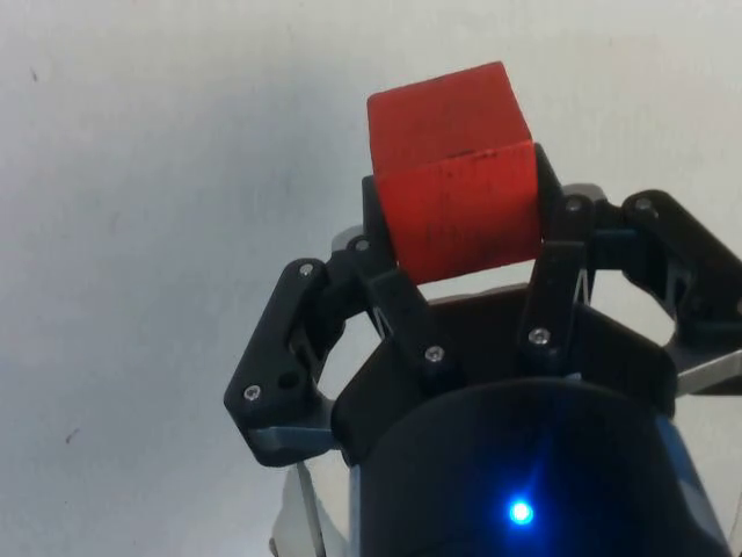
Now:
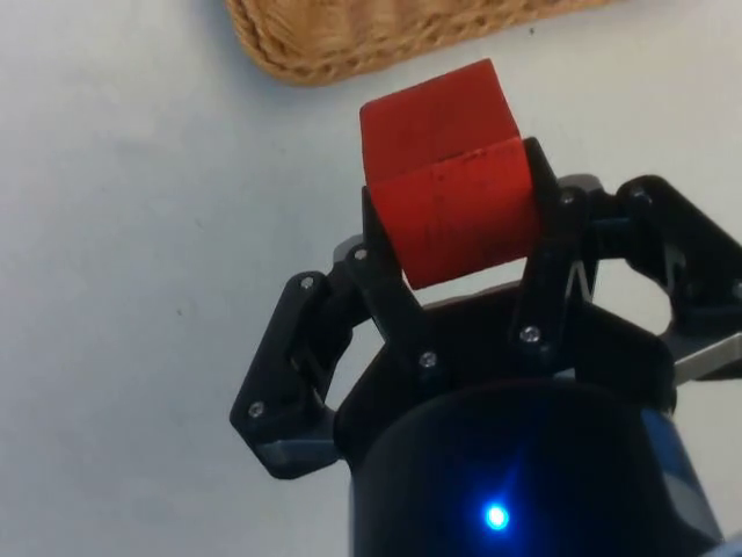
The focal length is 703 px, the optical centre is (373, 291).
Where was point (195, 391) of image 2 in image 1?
[64, 205]
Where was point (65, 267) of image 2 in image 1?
out of view
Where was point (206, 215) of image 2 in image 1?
out of view
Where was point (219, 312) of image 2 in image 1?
[103, 91]
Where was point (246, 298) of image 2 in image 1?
[142, 75]
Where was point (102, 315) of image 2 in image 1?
out of view
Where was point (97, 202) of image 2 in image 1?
out of view
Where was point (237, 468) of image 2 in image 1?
[117, 320]
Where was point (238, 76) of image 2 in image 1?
out of view
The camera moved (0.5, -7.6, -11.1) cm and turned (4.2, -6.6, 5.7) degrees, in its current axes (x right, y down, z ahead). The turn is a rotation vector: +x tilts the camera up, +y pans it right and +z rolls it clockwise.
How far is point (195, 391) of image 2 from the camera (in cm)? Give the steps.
Match in image 1: (64, 205)
Lens distortion: small
Corrected for the turn = (64, 205) rotated by (-4.2, 6.6, -5.7) degrees = (153, 285)
Shift in y = 285 − 391 = -106 px
Pixels from centre = 285 − 291 = -6 px
Depth = (focal length × move down − pixels from centre × move ahead) ÷ shift = (703 × (-7.6) − (-6) × (-11.1)) ÷ (-106) = (-5342.8 − 66.6) ÷ (-106) = -5409.4 ÷ (-106) = 51.0 cm
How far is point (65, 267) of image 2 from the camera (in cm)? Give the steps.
Match in image 1: out of view, so can't triangulate
Depth ≈ 45.7 cm
